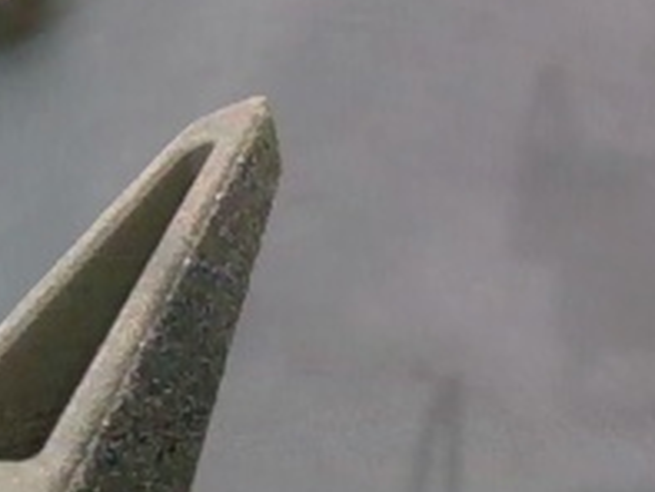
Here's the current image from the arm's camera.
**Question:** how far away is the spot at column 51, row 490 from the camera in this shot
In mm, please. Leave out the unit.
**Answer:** 82

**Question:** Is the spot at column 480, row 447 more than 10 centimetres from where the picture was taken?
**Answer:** Yes

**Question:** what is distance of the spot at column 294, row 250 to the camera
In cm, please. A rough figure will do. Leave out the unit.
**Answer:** 30

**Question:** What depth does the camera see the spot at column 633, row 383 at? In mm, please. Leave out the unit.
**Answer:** 271

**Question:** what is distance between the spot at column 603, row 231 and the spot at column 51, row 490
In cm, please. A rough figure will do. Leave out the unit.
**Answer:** 22

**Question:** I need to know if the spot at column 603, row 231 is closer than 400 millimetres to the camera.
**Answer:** Yes

